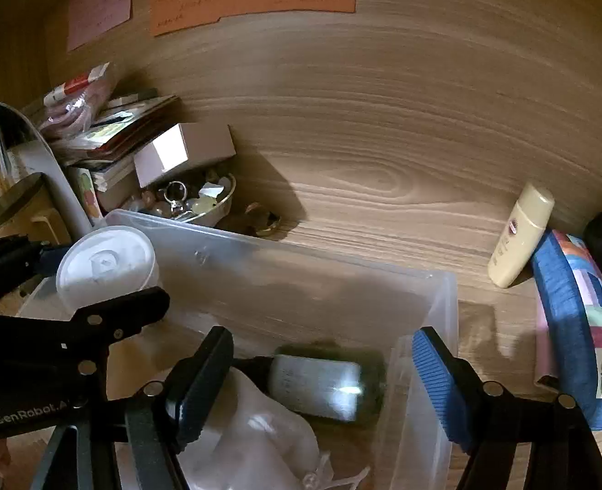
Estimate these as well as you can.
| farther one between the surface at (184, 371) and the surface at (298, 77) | surface at (298, 77) |
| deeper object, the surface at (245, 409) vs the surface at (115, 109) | surface at (115, 109) |
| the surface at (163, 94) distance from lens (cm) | 24.9 |
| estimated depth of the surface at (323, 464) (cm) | 8.0 |
